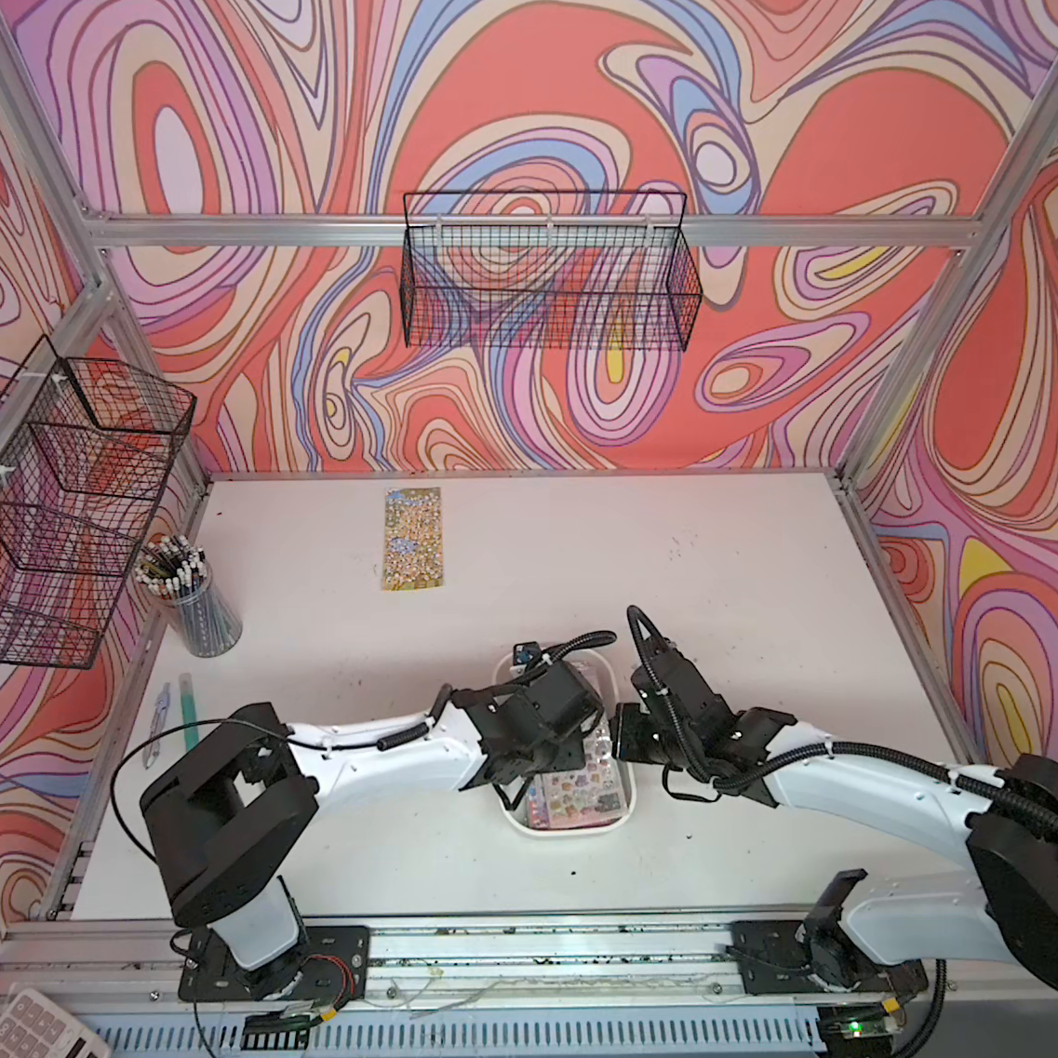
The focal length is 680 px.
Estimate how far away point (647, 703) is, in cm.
69.9
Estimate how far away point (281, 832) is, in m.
0.432
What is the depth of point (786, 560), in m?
1.114
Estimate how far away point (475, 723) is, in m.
0.604
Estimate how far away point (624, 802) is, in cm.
79.9
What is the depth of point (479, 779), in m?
0.595
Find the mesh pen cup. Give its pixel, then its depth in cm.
(215, 629), 96.6 cm
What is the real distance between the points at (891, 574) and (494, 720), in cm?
86.1
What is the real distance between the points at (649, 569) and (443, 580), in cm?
33.0
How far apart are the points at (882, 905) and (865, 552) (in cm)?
68.1
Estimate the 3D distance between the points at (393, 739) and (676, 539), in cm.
72.8
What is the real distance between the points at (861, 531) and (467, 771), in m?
0.938
